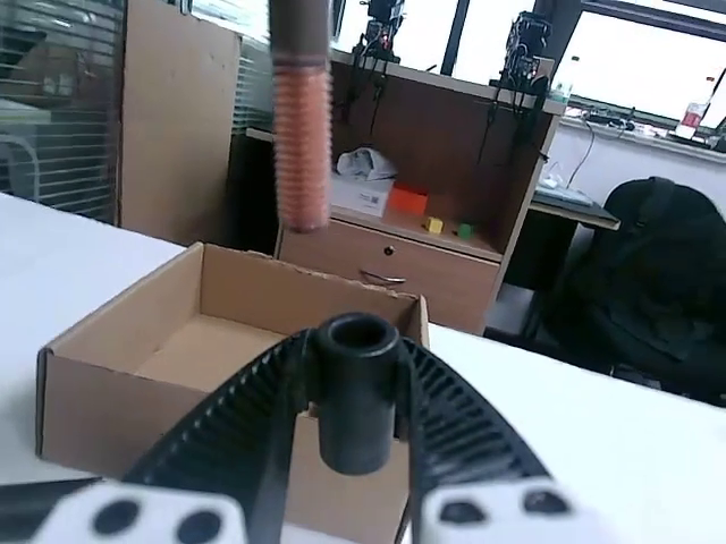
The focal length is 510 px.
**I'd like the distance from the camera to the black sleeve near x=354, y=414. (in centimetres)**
11.8

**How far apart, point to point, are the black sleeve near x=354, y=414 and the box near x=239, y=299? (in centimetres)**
22.2

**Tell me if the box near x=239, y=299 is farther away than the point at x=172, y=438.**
Yes.

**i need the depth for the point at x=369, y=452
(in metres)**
0.125

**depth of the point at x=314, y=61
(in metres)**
0.078

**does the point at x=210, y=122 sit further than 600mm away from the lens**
Yes.

